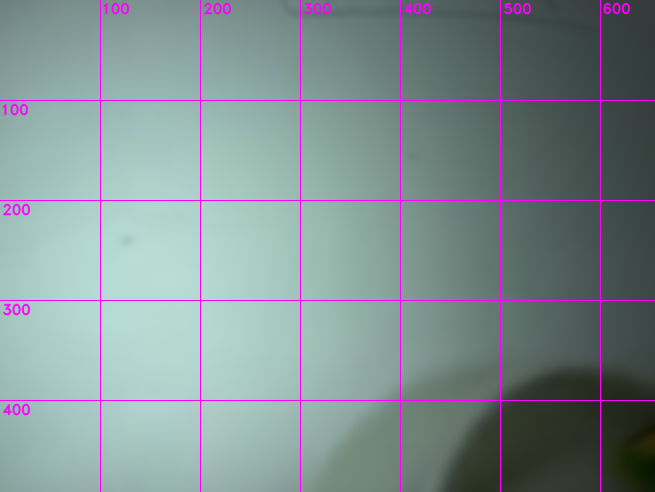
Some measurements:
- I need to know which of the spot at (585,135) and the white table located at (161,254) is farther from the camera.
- The spot at (585,135)
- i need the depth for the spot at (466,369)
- 19.9 cm
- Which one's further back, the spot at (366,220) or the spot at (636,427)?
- The spot at (366,220)
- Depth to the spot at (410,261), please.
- 23.2 cm
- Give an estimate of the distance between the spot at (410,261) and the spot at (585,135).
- 18.4 cm
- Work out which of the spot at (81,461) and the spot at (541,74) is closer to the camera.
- The spot at (81,461)
